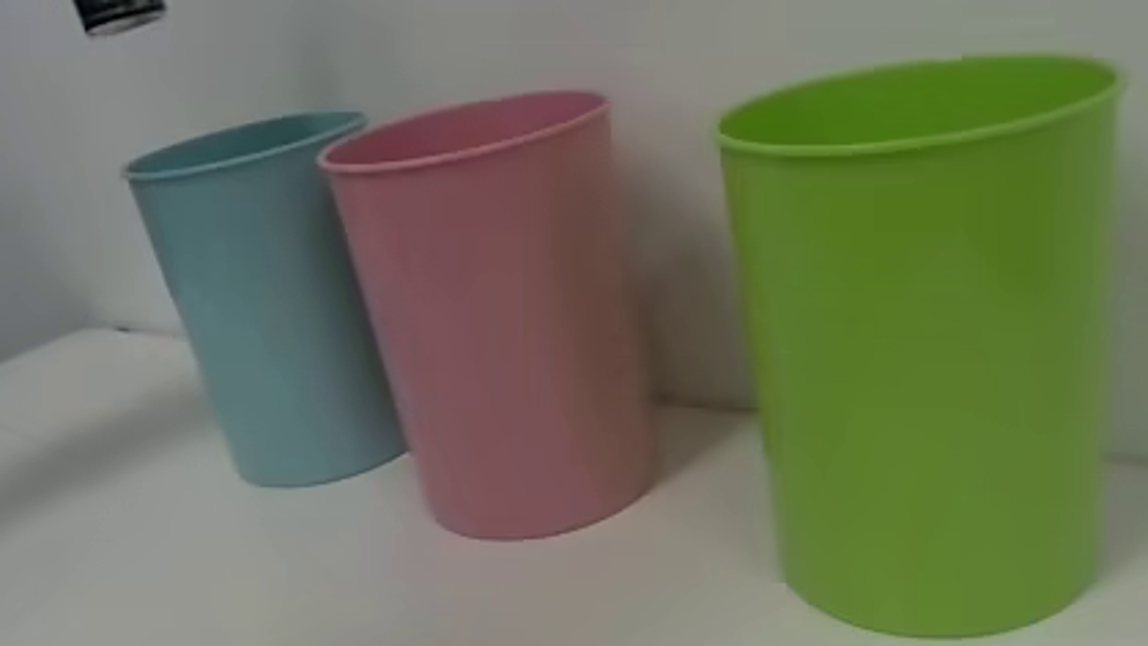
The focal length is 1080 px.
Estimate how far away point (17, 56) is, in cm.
101.4
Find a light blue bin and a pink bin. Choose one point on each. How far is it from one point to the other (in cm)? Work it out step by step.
Light blue bin: pixel (272, 307), depth ~ 65.5 cm
Pink bin: pixel (497, 283), depth ~ 52.2 cm
Difference in the image plane ~ 14.4 cm
Depth difference = 65.5 - 52.2 = 13.3 cm
Distance = sqrt(difference in the image plane**2 + depth difference**2) = sqrt(14.4**2 + 13.3**2) = 19.6 cm
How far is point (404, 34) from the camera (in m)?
0.700
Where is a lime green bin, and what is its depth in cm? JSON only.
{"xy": [924, 302], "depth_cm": 38.6}
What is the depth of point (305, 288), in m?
0.654
